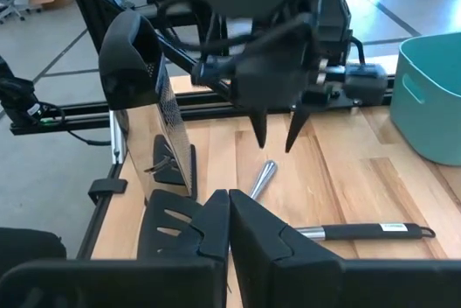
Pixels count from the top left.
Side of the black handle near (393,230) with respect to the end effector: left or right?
Right, judging by the image.

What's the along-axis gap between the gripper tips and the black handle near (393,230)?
0.176 meters.

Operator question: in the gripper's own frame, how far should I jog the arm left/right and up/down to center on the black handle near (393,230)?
It's 0.208 meters to the right and 0.143 meters down in the gripper's frame.

